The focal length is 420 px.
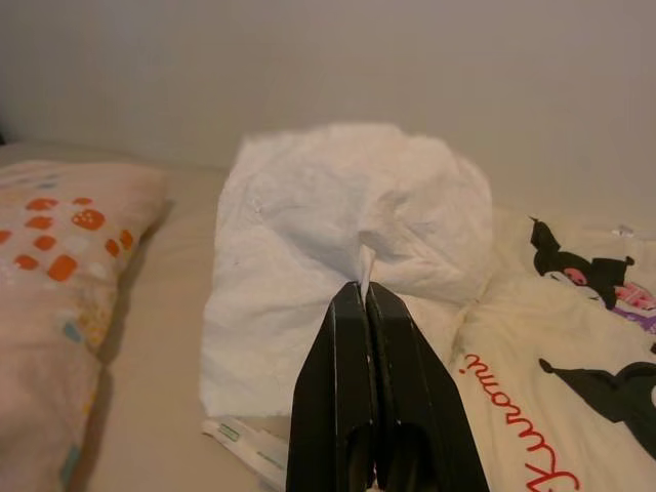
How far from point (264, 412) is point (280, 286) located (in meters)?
0.037

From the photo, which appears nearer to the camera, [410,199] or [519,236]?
[410,199]

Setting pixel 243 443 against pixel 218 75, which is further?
pixel 218 75

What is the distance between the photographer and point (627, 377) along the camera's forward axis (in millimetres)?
487

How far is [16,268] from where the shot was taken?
17.70 inches

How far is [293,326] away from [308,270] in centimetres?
1.8

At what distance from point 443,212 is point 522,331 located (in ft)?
1.503

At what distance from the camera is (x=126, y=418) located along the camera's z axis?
18.60 inches

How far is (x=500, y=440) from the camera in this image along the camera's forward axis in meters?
0.411

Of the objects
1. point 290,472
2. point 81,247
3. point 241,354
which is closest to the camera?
point 290,472

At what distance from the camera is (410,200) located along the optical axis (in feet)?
0.445

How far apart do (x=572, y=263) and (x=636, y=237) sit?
0.167 m

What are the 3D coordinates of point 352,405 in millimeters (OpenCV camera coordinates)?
(4, 27, 69)

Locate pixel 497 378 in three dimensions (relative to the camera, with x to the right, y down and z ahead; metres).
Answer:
(0.186, 0.147, 0.459)

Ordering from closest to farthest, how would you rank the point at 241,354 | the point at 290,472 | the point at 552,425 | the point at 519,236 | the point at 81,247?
1. the point at 290,472
2. the point at 241,354
3. the point at 552,425
4. the point at 81,247
5. the point at 519,236

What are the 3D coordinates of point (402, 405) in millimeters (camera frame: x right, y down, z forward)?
(12, 26, 68)

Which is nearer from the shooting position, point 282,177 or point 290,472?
point 290,472

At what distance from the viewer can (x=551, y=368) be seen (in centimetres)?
49.3

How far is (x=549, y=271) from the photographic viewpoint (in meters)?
0.721

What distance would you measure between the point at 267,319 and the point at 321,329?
0.130 feet

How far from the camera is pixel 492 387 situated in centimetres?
45.0

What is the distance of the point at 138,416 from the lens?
0.477 m
